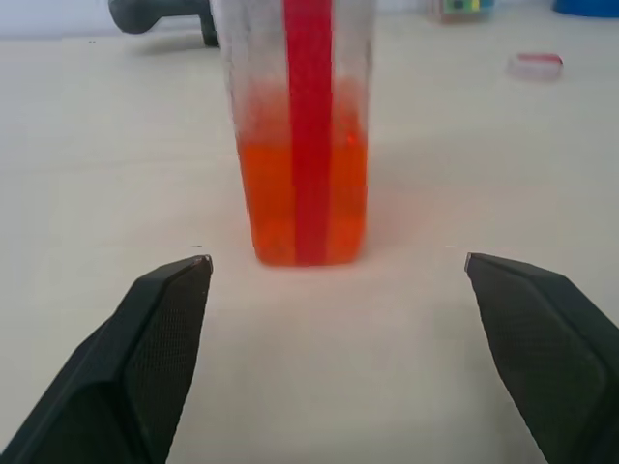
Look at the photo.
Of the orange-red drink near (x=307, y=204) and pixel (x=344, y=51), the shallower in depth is pixel (x=344, y=51).
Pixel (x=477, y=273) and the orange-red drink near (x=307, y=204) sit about six centimetres from each other.
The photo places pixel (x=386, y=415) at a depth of ten centimetres.
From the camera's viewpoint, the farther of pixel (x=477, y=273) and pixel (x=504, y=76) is pixel (x=504, y=76).
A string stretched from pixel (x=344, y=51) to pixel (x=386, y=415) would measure ten centimetres.
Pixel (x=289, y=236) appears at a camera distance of thirteen centimetres.
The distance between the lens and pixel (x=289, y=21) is ten centimetres.
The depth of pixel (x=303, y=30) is ten centimetres.
